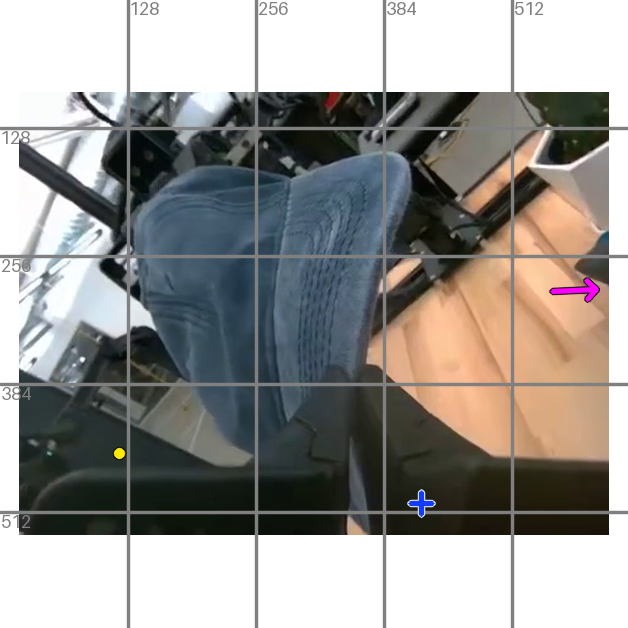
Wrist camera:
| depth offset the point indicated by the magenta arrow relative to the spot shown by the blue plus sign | 0.435 m |
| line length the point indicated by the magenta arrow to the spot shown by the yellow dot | 2.501 m |
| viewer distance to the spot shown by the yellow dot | 2.306 m |
